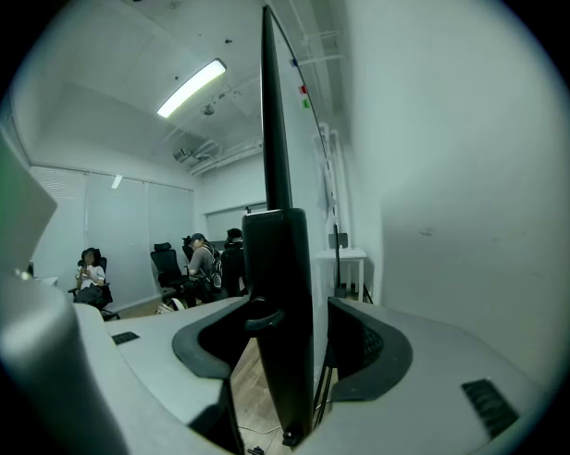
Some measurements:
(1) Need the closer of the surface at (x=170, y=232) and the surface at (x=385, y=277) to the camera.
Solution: the surface at (x=385, y=277)
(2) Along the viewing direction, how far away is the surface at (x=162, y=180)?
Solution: roughly 2.54 meters
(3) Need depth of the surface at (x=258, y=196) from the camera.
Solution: roughly 2.98 meters
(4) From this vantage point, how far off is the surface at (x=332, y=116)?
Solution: roughly 2.45 meters
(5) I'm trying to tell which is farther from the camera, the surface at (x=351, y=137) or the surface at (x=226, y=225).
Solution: the surface at (x=226, y=225)
